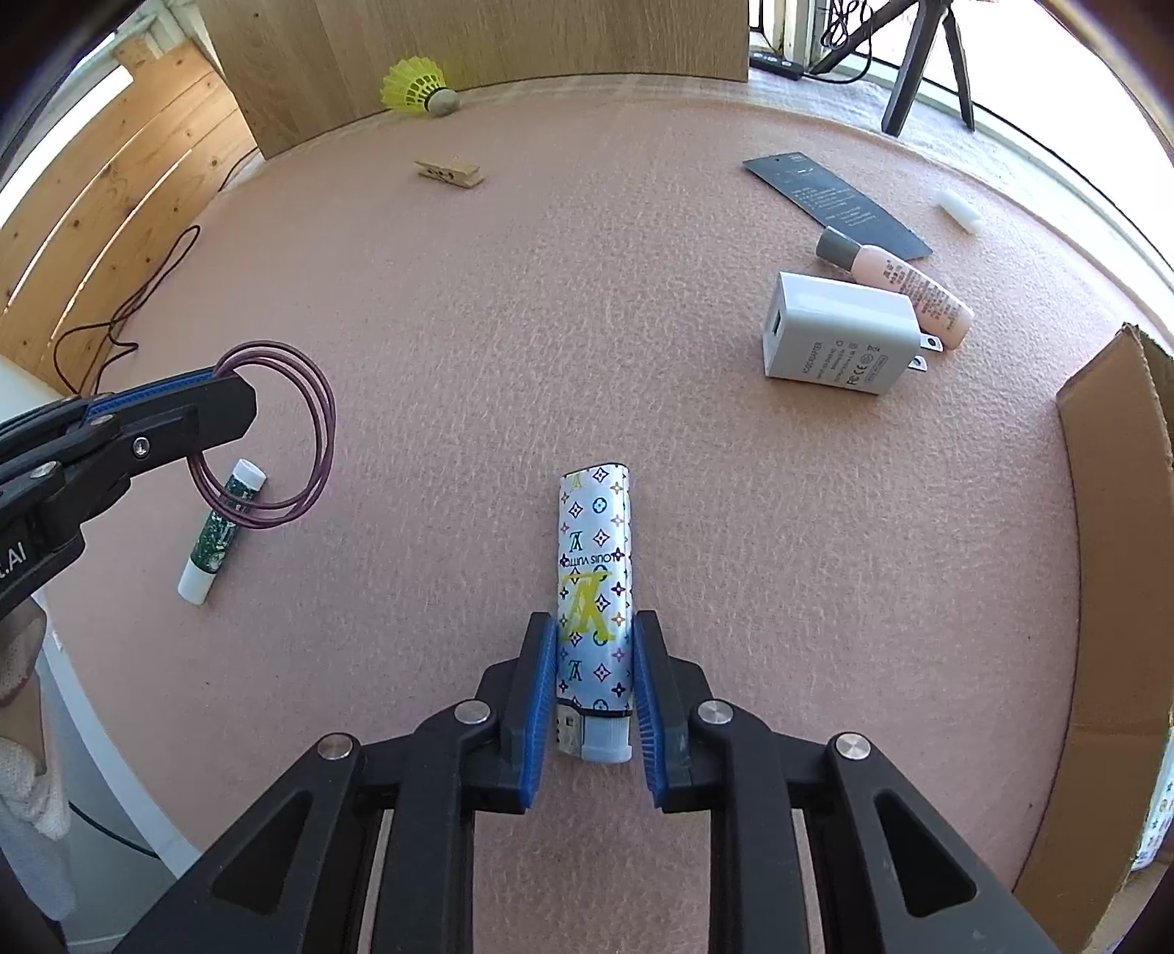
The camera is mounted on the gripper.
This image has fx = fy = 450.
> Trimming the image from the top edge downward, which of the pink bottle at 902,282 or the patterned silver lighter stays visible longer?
the patterned silver lighter
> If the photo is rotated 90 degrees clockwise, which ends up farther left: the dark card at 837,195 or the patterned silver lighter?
the patterned silver lighter
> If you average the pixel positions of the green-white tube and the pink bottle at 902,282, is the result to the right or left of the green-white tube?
right
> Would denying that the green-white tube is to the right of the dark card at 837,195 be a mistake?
no
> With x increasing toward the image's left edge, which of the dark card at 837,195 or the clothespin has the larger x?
the clothespin
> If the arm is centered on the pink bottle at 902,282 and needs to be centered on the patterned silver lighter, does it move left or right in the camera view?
left
